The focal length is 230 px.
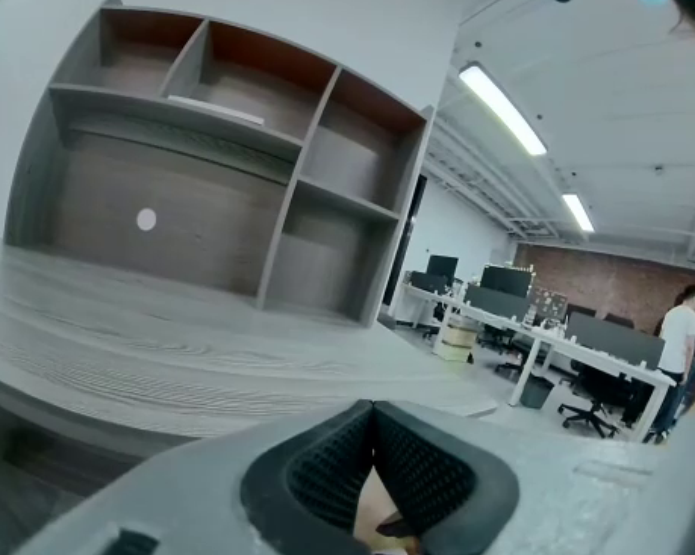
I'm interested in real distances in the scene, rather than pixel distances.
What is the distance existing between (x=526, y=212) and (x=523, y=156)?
1.68 meters

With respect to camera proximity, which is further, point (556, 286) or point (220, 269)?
point (556, 286)

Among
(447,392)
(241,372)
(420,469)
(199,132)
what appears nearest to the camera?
(420,469)

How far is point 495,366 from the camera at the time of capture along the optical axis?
9.511 ft

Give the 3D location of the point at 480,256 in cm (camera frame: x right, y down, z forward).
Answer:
(285.7, -48.8, 442.8)

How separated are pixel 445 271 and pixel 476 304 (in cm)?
85.8

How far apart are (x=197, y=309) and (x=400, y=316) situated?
4.03m

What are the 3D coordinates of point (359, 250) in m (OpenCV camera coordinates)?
(0.033, -0.076, 0.631)

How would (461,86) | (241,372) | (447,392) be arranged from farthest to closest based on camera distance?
(461,86) > (447,392) > (241,372)

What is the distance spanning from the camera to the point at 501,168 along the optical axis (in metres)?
2.82

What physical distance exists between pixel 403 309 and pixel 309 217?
12.419 feet

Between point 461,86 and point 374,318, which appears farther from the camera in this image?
point 461,86

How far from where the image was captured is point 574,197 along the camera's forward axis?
2.10 meters

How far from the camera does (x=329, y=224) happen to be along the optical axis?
0.59 m

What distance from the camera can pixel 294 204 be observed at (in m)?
0.55

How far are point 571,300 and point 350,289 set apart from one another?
545.0cm

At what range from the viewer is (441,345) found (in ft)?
9.29

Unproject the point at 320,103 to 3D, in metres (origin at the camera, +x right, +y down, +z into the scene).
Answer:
(-0.062, -0.355, 0.408)

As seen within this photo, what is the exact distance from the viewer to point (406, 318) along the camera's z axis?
4.16 m

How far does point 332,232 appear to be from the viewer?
59.6 centimetres

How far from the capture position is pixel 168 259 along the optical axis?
46.4cm

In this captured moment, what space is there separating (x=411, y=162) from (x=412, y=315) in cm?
393.7

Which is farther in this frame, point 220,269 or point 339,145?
point 339,145
